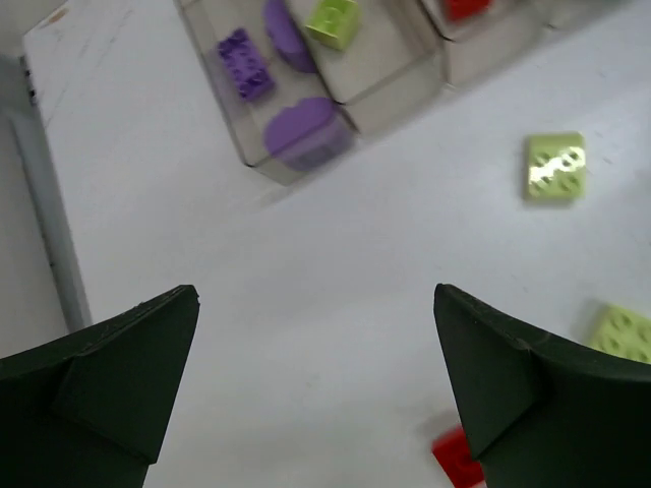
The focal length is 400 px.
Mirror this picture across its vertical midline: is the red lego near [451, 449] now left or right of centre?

left

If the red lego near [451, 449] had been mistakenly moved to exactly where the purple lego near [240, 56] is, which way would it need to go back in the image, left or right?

right

